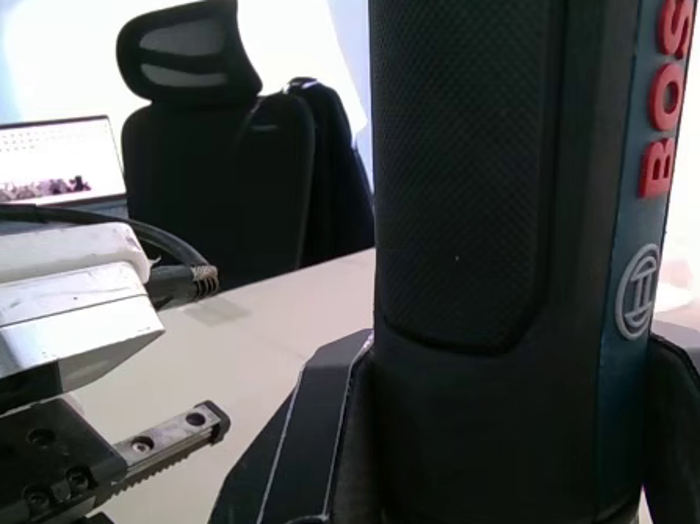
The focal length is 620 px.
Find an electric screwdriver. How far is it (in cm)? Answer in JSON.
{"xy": [528, 71], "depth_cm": 5.9}
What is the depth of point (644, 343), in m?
0.07
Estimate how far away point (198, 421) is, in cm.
17.7
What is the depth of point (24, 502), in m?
0.13
